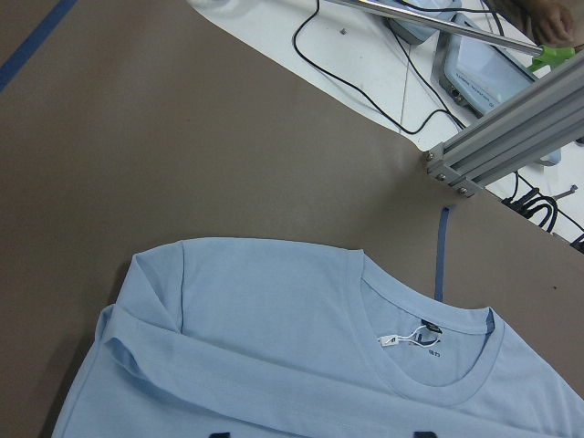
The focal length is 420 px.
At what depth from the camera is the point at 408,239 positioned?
0.420 meters

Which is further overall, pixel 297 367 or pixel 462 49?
pixel 462 49

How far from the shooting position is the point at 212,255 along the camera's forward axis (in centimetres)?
31.3

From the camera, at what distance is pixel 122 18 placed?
0.351 meters

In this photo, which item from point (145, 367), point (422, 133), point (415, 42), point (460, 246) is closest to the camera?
point (145, 367)

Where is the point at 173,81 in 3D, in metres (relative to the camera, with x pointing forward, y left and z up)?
(0.353, 0.099, 0.116)

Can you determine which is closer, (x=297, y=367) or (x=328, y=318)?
(x=297, y=367)

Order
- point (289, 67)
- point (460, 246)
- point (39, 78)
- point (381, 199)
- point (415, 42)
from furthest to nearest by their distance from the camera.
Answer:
point (415, 42)
point (289, 67)
point (460, 246)
point (381, 199)
point (39, 78)

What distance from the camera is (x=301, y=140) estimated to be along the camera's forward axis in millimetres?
399

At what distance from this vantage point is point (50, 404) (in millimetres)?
234

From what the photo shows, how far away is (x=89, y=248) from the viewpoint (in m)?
0.274

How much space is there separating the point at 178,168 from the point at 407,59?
1.827 ft

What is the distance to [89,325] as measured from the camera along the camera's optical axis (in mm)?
259

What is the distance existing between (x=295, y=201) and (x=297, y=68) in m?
0.296

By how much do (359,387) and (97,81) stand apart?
0.308 metres

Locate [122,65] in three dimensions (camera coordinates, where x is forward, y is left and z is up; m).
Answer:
(0.335, 0.134, 0.123)

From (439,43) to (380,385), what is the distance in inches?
27.56

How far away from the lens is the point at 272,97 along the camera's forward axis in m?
0.401

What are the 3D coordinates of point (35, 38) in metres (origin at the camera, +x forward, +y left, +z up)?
(0.307, 0.187, 0.133)

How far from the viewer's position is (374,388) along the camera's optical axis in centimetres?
33.8

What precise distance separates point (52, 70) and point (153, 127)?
7.8 centimetres

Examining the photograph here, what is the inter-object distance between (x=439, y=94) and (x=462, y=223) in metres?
0.364
